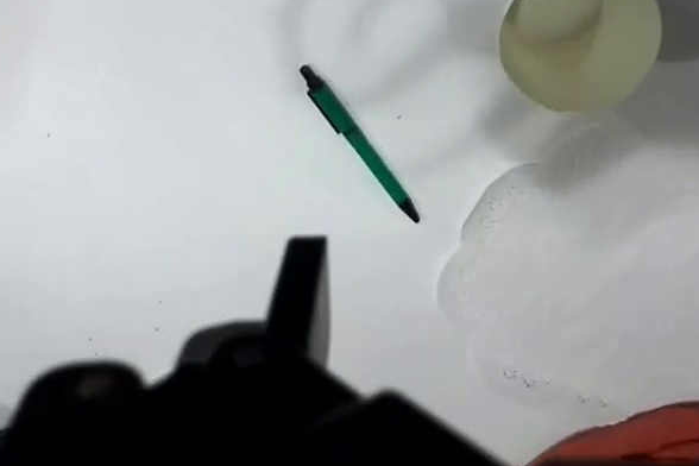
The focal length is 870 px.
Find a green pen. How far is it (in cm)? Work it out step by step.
Location: (319, 92)
Endpoints: (300, 67), (418, 219)
Size in the image = sqrt((418 - 300)**2 + (219 - 67)**2) = 192 px
Actual size ~ 14.1 cm
Depth = focal length * actual size / size in the image = 870 * 14.1 / 192 = 63.9 cm
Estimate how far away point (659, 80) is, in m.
0.599
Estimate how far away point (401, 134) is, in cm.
61.3
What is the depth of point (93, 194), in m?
0.630
